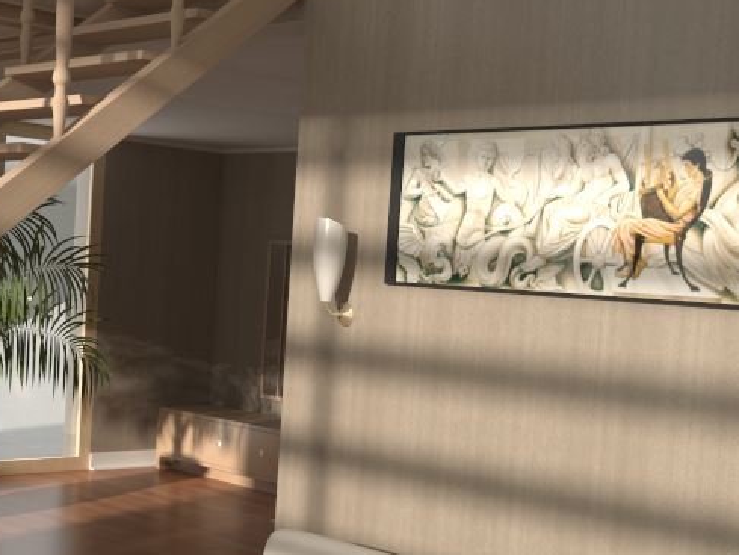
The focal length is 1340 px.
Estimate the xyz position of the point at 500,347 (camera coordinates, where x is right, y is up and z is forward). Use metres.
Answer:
(0.39, -0.21, 4.03)

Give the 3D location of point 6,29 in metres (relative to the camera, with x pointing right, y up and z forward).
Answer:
(-1.55, 1.06, 5.74)

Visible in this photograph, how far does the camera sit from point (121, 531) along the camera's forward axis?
7.43 m

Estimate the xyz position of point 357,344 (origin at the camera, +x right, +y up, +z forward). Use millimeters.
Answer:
(-41, -222, 4455)

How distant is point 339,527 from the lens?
4476mm

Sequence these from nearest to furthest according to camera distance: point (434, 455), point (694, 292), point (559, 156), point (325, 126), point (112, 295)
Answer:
1. point (694, 292)
2. point (559, 156)
3. point (434, 455)
4. point (325, 126)
5. point (112, 295)

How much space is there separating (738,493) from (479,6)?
166cm

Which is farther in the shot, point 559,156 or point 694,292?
point 559,156

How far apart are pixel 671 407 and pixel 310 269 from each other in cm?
148

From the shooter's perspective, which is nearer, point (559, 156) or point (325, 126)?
point (559, 156)

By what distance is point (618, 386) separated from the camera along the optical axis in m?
3.73

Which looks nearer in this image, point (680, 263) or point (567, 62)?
point (680, 263)

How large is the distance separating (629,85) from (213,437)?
20.0ft

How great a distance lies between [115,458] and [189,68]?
5809 millimetres

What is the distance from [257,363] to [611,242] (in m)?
6.37

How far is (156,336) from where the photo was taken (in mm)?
9888

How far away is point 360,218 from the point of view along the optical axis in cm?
447

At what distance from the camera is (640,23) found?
374 cm

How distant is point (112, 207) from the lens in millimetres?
9562

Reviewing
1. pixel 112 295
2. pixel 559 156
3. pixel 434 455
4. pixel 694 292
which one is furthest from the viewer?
pixel 112 295

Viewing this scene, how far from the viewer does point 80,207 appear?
9.39 m

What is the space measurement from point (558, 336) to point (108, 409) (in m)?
6.27

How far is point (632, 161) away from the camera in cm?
372
